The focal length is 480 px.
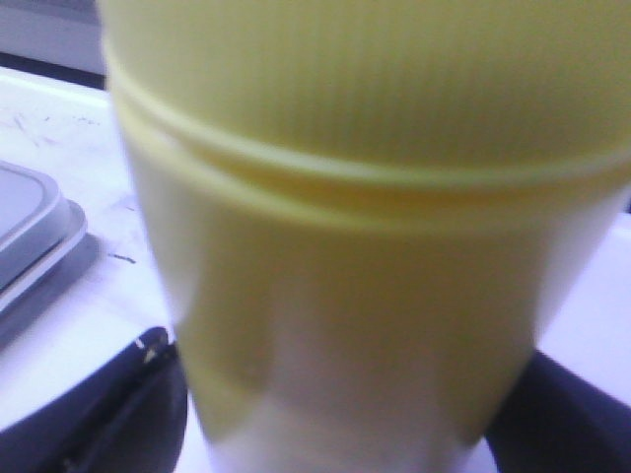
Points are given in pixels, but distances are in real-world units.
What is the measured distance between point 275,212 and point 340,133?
31mm

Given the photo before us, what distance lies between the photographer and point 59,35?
0.35 metres

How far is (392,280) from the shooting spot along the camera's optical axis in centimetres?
9.0

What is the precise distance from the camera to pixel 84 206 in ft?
0.85

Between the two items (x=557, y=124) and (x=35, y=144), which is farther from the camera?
(x=35, y=144)

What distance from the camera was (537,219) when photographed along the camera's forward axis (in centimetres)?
14.3

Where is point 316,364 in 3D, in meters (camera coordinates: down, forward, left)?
(0.026, 0.090, -0.001)

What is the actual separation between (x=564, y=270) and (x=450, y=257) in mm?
82

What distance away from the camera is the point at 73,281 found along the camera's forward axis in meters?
0.22

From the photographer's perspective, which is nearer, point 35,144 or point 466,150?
point 466,150

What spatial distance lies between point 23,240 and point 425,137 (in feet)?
0.52

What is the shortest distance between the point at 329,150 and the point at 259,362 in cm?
5.4

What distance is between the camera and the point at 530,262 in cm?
13.4

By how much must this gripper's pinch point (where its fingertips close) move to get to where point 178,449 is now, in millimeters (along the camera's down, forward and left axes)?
(23, 2, 35)

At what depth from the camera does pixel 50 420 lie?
0.07 metres

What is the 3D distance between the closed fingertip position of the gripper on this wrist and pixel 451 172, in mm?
57

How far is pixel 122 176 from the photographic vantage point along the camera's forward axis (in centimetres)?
27.9

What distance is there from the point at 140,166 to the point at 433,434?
0.474 feet

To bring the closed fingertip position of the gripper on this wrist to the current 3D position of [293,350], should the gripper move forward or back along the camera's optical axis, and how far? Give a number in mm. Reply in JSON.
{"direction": "back", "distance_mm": 26}

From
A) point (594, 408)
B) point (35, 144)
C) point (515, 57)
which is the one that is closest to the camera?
point (594, 408)

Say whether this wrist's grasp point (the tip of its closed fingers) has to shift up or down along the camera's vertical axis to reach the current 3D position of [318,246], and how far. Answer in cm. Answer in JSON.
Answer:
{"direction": "up", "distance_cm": 2.8}

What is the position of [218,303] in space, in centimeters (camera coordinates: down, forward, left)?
(1.6, 10.1, 2.0)

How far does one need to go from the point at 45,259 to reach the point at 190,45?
4.61 inches

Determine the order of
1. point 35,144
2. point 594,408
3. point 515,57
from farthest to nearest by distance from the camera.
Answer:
point 35,144 > point 515,57 > point 594,408

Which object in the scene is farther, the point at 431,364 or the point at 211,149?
the point at 211,149

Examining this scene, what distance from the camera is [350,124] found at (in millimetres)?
120

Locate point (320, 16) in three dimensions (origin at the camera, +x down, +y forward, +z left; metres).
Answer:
(-0.049, 0.115, -0.002)
